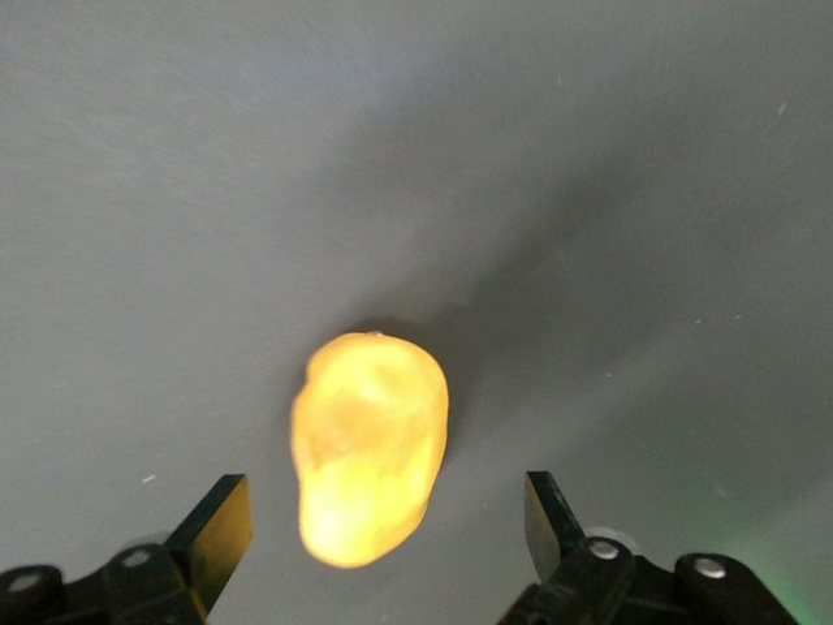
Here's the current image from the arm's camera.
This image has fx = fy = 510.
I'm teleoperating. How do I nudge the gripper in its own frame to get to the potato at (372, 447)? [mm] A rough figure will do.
It's 7 millimeters to the left, 15 millimeters up and 16 millimeters forward.
